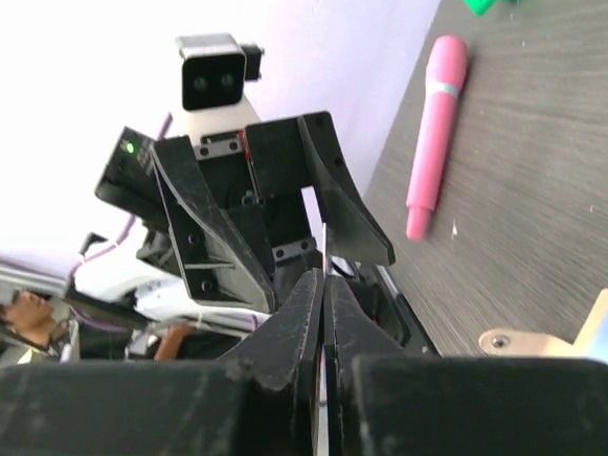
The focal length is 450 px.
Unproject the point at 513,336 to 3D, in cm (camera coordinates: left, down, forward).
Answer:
(-12.9, 6.7, 26.9)

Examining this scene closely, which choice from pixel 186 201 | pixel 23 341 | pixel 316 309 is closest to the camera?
pixel 316 309

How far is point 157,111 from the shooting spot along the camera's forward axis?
72.9 centimetres

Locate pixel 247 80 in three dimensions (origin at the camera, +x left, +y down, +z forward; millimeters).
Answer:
(37, -98, 302)

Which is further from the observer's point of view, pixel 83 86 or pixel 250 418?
pixel 83 86

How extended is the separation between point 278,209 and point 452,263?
8.00 inches

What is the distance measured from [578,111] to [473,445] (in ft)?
1.188

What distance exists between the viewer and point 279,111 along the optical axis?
0.749 meters

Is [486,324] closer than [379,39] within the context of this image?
Yes

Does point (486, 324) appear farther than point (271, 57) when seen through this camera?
No

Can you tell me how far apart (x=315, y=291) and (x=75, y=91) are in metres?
0.719

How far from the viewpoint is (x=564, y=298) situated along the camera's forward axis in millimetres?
283

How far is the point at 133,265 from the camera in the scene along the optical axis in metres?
0.462

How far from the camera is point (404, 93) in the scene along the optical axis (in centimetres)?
75.3

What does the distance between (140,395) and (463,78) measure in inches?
21.18

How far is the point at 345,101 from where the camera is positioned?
752mm

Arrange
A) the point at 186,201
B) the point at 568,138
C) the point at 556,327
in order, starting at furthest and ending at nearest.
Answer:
the point at 568,138, the point at 556,327, the point at 186,201

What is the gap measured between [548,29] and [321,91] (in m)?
0.408

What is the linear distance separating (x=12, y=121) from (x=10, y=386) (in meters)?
0.821

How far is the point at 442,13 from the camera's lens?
64.4 centimetres

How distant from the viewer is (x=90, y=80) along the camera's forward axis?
703 millimetres

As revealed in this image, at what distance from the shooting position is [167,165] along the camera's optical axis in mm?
260

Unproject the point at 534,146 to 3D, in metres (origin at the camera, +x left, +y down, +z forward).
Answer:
(-0.189, -0.066, 0.358)
